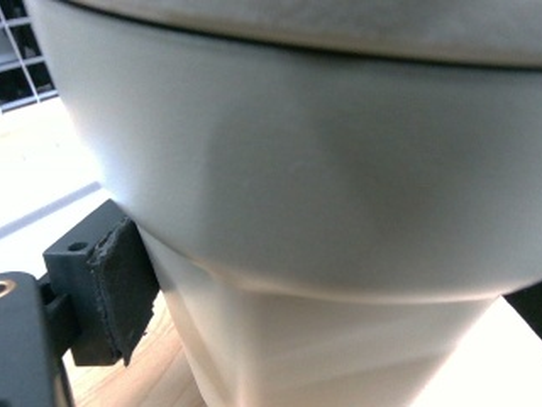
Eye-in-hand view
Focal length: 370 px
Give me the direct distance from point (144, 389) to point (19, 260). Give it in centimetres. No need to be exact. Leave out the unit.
11
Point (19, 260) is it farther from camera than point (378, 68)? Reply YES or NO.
YES.
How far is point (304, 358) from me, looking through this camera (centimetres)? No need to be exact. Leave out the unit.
7
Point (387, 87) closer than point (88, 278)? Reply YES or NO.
YES.
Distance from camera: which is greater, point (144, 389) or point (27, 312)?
point (144, 389)
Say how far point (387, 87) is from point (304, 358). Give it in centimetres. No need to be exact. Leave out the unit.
6
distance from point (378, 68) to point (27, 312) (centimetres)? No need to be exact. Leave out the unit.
7
